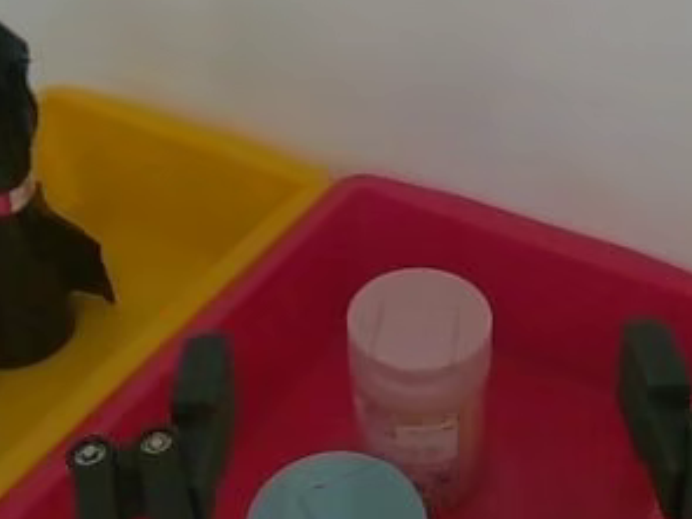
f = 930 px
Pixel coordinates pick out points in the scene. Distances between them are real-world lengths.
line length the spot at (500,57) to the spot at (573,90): 3.1 cm
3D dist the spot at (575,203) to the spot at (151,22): 22.3 cm
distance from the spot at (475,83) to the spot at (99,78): 22.4 cm
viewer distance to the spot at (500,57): 34.9 cm
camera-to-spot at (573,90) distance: 34.0 cm
